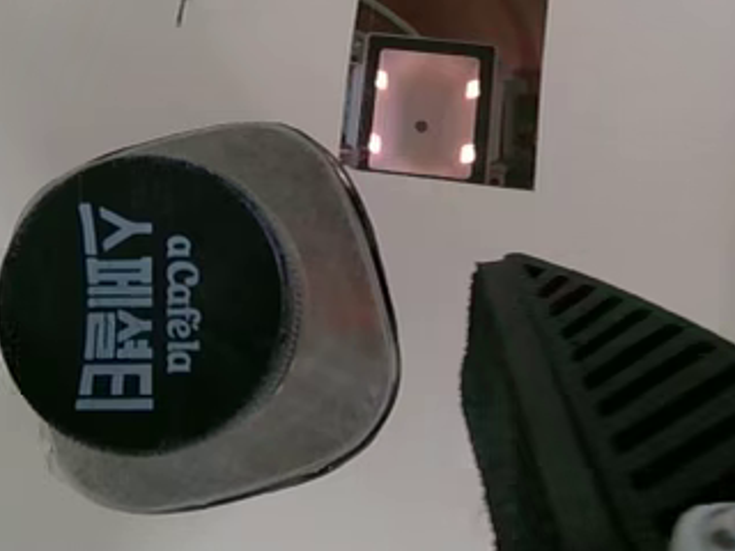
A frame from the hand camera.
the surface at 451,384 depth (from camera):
27.9 cm
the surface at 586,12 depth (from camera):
28.8 cm
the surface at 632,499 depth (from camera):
8.2 cm
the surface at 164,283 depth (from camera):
11.2 cm
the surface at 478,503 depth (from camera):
27.8 cm
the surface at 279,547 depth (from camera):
27.5 cm
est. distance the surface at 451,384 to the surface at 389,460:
2.9 cm
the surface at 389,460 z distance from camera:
27.7 cm
